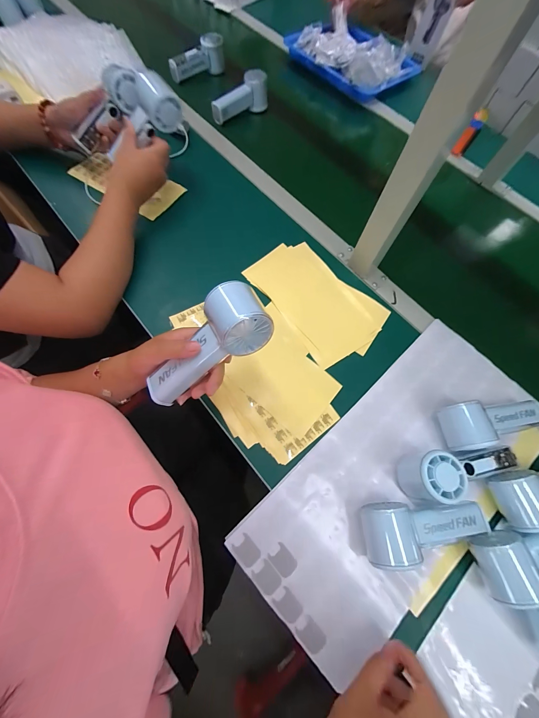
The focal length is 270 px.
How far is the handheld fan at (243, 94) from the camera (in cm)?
64.8
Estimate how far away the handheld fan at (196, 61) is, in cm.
70.2
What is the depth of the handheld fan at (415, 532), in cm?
32.0
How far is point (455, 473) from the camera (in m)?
0.32
